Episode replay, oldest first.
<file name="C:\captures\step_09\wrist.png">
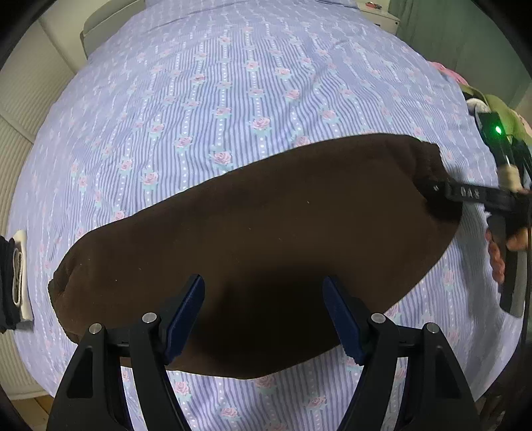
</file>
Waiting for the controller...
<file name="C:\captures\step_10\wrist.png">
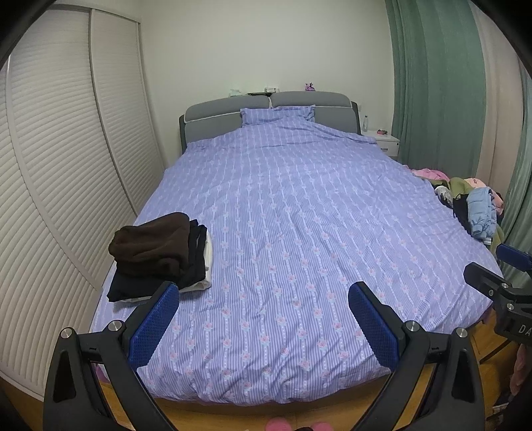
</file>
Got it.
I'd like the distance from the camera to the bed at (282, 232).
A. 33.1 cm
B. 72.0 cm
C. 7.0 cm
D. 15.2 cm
B. 72.0 cm
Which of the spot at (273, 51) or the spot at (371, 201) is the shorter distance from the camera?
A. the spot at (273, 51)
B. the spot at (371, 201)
B. the spot at (371, 201)
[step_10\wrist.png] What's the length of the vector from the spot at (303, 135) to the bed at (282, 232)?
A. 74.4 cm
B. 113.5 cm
B. 113.5 cm
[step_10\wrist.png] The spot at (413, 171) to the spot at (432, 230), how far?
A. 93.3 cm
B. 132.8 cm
B. 132.8 cm
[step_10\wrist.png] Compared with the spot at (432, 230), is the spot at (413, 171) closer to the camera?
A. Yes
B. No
B. No
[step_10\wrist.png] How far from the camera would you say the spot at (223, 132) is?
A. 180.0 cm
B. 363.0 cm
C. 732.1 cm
A. 180.0 cm
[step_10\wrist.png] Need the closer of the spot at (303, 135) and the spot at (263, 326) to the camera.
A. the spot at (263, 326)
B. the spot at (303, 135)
A. the spot at (263, 326)
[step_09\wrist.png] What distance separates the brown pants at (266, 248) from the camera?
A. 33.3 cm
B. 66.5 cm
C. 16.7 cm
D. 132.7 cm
C. 16.7 cm
